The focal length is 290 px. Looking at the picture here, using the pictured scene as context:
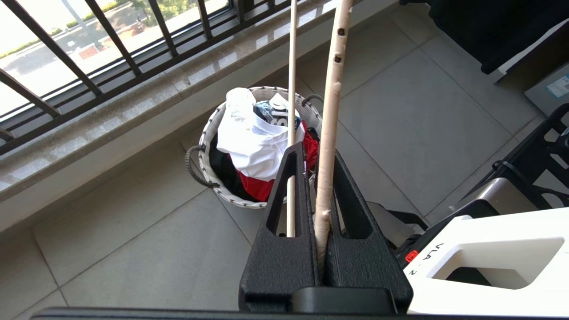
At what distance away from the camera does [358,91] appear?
4.224 ft

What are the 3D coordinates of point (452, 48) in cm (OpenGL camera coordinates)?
(82.1, 55.3, -140.4)

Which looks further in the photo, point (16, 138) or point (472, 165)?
point (472, 165)

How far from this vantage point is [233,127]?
764mm

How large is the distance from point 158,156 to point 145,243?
0.327m

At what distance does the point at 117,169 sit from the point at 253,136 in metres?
0.632

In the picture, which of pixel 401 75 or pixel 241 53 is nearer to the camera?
pixel 241 53

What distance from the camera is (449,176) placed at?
3.935 ft

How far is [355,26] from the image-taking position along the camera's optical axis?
1.346 meters

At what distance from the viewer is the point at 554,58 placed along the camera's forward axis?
1.437 meters

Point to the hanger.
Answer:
[330,111]

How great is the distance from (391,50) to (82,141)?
1.299 metres

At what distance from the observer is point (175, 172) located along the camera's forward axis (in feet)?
3.657

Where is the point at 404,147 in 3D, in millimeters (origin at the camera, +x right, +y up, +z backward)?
(509, 65, -1223)

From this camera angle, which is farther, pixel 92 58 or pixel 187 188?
pixel 187 188

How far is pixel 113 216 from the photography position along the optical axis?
104.7cm

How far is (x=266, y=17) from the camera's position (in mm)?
1016

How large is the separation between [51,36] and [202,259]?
2.535 ft
